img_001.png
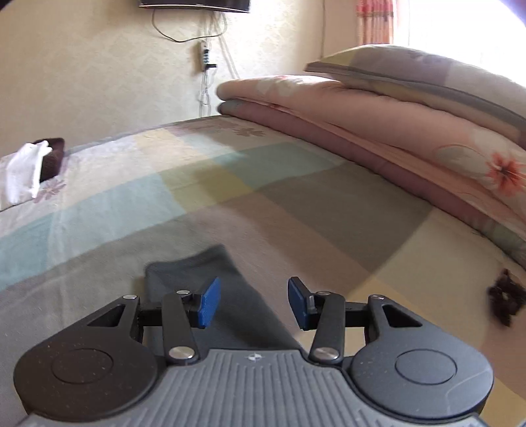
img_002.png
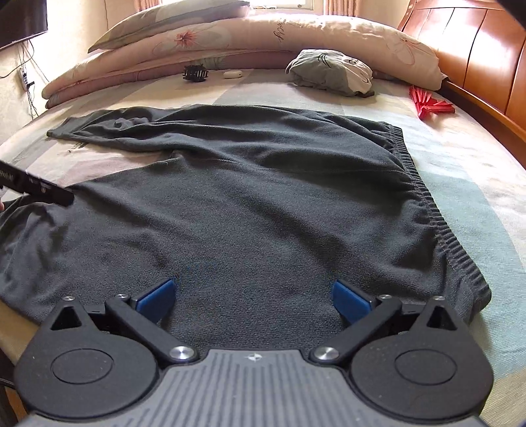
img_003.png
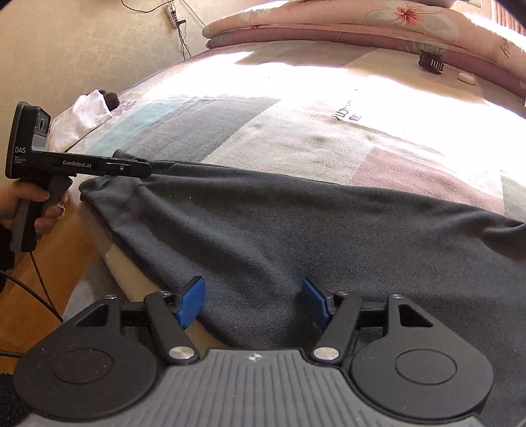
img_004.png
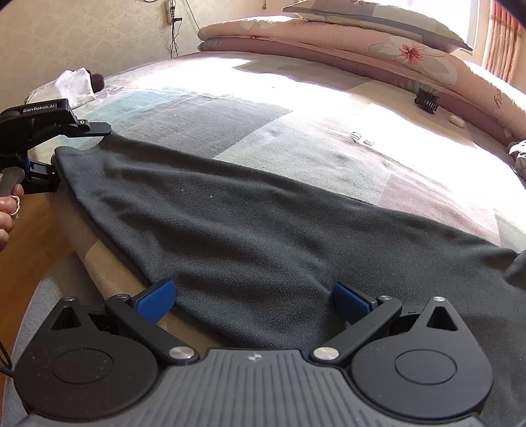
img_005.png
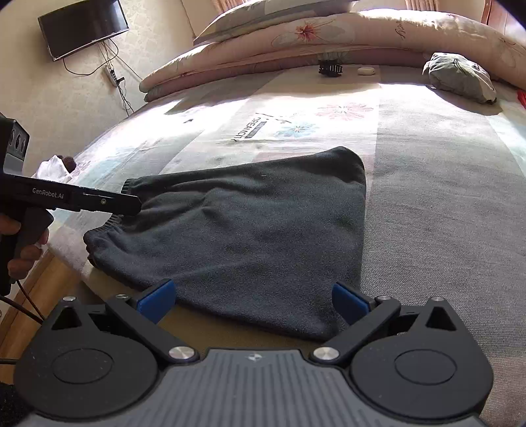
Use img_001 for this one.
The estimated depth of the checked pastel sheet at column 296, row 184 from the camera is 17.2 inches.
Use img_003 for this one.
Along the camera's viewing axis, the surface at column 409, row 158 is 8.9 inches out.
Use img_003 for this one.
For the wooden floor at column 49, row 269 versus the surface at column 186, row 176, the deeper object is the wooden floor at column 49, row 269.
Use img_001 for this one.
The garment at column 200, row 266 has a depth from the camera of 10.5 inches.
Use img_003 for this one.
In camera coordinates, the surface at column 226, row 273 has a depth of 7.0 inches.
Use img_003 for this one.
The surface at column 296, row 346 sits 5.1 inches from the camera.
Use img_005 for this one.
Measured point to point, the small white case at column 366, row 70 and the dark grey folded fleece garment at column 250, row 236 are 25.9 inches apart.
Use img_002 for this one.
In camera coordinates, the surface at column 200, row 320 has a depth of 5.2 inches.
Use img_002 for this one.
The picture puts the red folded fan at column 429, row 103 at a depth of 16.9 inches.
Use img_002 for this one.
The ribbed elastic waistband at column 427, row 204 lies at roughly 6.5 inches from the camera.
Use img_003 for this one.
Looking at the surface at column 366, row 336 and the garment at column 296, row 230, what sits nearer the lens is the surface at column 366, row 336.
